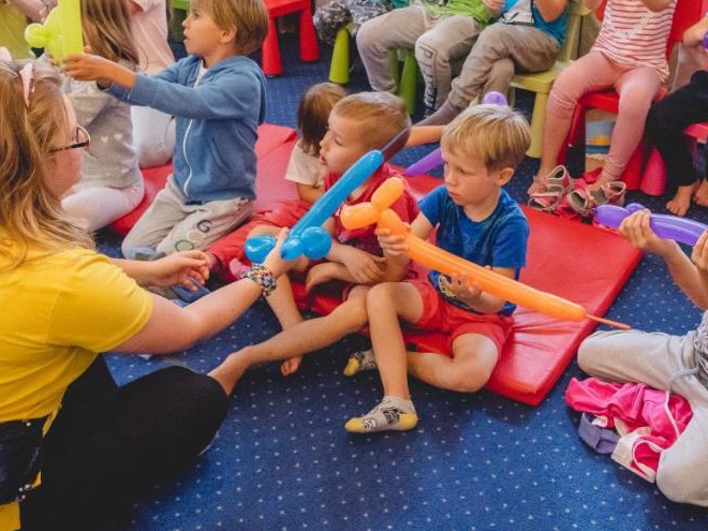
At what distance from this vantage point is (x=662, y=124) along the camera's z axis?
279 centimetres

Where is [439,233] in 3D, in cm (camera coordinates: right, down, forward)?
(23, -9, 208)

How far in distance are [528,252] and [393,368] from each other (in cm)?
80

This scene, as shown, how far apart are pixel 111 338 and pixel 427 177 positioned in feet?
5.80

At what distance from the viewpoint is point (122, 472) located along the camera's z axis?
5.21 feet

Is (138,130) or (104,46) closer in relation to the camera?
(104,46)

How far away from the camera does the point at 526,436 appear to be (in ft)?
6.23

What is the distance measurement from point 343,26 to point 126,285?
274 centimetres

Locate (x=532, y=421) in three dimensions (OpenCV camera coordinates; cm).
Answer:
(45, 39, 194)

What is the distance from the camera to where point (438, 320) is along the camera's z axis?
2.10 m

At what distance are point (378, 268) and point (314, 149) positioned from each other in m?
0.51

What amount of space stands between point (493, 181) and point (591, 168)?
4.43 feet

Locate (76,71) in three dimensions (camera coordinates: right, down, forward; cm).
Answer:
(-67, -48, 200)

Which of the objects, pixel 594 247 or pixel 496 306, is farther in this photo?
pixel 594 247

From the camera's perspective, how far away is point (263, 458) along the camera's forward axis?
1.86 meters

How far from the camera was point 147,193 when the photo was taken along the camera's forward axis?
2.81m

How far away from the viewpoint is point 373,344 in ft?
6.62

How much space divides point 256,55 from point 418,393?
300 cm

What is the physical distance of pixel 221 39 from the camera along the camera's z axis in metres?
2.34

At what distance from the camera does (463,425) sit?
1938mm

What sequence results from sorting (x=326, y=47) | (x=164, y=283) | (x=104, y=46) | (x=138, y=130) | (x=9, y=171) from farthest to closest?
(x=326, y=47), (x=138, y=130), (x=104, y=46), (x=164, y=283), (x=9, y=171)

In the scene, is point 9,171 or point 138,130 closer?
point 9,171

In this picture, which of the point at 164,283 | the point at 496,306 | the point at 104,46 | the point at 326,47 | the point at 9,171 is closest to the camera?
the point at 9,171
